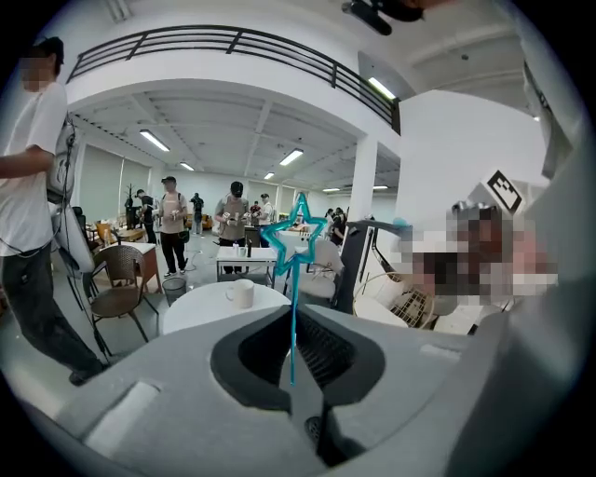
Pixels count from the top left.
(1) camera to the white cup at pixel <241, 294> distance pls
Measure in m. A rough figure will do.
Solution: 0.5
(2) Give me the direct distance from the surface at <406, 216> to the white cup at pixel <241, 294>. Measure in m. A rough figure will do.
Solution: 2.7
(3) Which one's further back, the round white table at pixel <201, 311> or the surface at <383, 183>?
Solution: surface at <383, 183>
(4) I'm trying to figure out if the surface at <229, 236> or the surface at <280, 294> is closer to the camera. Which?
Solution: surface at <280, 294>
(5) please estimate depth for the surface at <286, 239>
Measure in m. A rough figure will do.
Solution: 4.2
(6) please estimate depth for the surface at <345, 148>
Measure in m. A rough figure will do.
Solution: 2.8
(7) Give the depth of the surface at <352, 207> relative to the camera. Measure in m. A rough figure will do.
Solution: 2.0
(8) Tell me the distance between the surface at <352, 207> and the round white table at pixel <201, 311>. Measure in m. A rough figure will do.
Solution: 2.1
